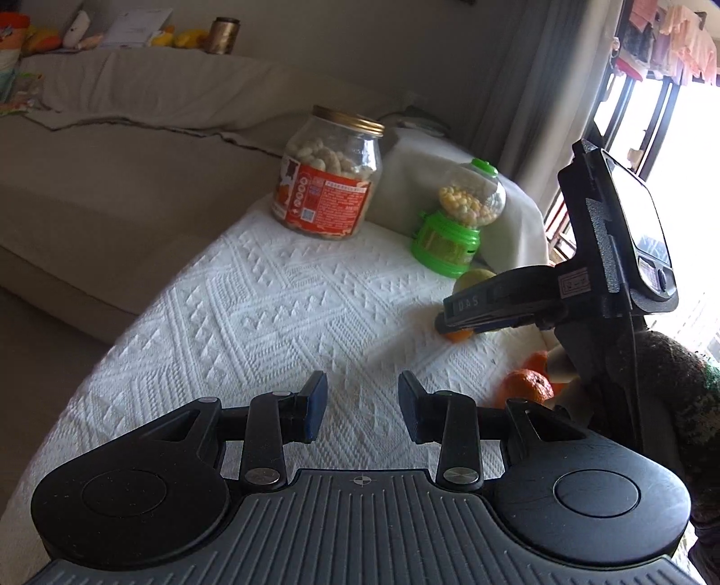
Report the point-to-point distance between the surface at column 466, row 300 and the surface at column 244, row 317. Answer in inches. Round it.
6 in.

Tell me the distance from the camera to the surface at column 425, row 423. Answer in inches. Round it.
4 in.

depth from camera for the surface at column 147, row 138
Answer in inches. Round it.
28 in.

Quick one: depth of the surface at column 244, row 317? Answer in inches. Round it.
9 in.

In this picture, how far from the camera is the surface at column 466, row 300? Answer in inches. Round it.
8 in.

